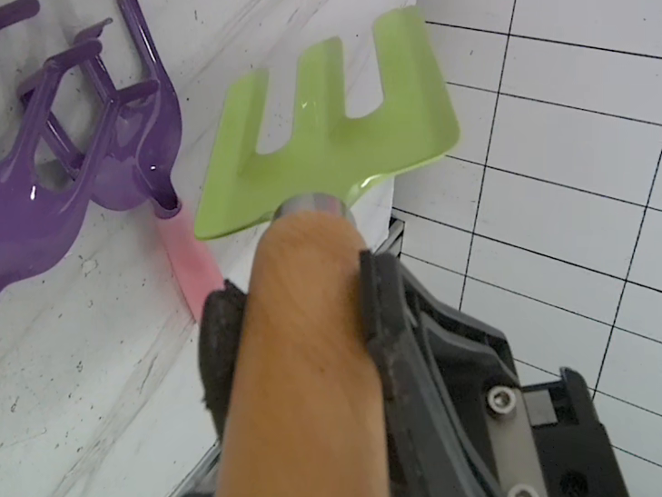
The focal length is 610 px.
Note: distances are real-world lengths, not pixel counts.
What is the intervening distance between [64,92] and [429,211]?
1.906ft

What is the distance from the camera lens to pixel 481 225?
0.750 meters

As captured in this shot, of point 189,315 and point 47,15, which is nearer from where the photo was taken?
point 47,15

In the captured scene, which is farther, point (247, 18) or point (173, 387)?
point (173, 387)

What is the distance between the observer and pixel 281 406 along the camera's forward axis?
0.291ft

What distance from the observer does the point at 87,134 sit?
0.260m

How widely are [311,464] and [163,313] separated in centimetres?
29.5

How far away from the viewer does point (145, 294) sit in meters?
0.339

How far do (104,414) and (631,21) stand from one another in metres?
0.575

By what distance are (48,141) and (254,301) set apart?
174 mm

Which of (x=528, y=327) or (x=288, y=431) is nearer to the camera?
(x=288, y=431)

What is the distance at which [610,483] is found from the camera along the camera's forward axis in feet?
0.685

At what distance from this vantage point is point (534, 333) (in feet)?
2.579

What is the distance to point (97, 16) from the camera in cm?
24.4

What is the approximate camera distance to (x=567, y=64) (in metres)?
0.641

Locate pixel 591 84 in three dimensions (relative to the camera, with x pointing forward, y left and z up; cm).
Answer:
(64.1, -26.6, 16.1)

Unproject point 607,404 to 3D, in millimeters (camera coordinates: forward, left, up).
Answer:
(788, -324, -168)

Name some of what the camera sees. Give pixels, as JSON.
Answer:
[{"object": "lime-green flat-tined rake", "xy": [324, 108]}]
